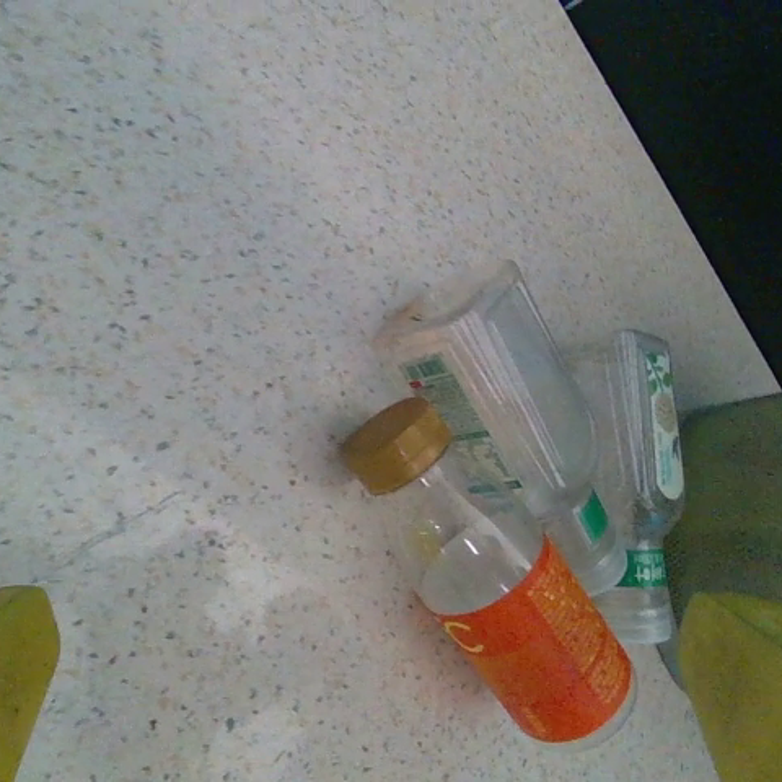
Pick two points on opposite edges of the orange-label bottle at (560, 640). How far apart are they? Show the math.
Real span ≈ 5.3 cm
Edge pixels: (492, 689), (599, 614)
Apparent span = √((599 - 492)² + (689 - 614)²) = 131 px
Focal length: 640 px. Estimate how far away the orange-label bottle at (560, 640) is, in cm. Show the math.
Depth = focal length × real span / apparent span = 640 × 5.3 / 131 = 25.9 cm
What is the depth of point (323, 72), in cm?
29.1
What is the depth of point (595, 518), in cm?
29.2
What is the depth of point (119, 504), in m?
0.201
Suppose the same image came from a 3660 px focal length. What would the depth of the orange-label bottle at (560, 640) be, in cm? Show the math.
Depth = focal length × real span / apparent span = 3660 × 5.3 / 131 = 148.1 cm
